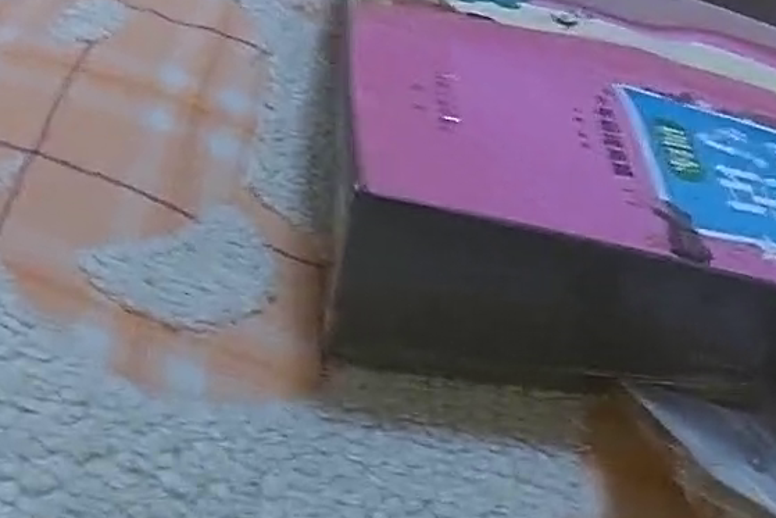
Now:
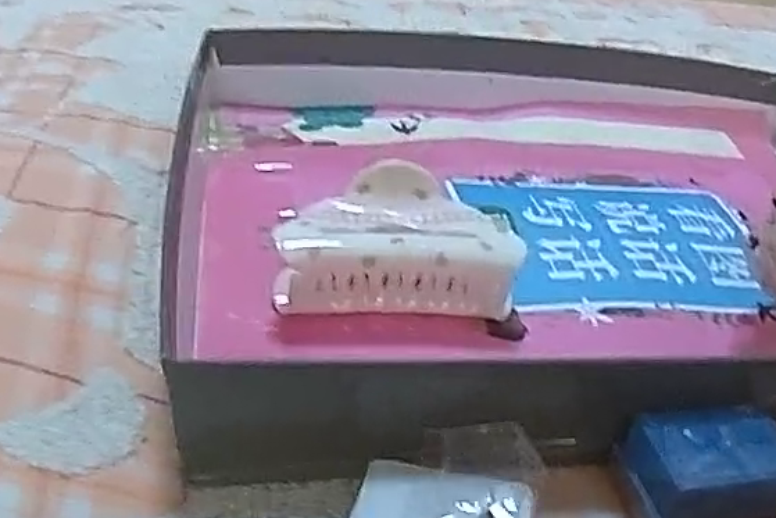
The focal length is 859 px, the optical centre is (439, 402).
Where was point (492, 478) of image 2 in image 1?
[705, 419]
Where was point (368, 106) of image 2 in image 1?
out of view
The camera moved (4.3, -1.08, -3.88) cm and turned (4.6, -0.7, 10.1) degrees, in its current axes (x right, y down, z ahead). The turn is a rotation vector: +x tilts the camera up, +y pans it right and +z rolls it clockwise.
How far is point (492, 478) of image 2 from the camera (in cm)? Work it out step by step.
Match in image 1: (705, 419)
Lens distortion: too large to triangulate
Depth: about 20.2 cm
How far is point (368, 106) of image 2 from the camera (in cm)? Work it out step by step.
Match in image 1: out of view, so can't triangulate
Depth: about 37.1 cm
